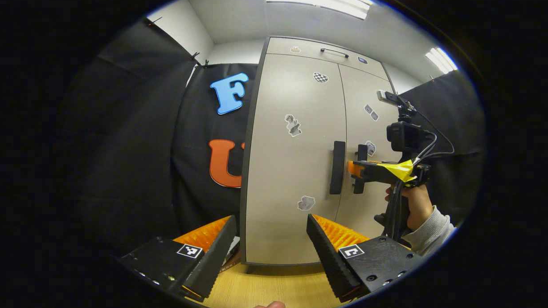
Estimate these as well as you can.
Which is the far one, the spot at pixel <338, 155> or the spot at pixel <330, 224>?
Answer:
The spot at pixel <338, 155>
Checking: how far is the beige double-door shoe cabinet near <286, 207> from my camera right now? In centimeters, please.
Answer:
33.7 cm
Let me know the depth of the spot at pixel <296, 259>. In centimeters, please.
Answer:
33.4 cm
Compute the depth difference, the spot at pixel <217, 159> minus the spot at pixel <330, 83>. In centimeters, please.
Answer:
39.4 cm
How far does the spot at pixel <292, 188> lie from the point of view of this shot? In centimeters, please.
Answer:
33.9 cm
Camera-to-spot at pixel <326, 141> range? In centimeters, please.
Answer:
34.5 cm
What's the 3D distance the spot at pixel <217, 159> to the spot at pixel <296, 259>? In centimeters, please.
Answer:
66.4 cm
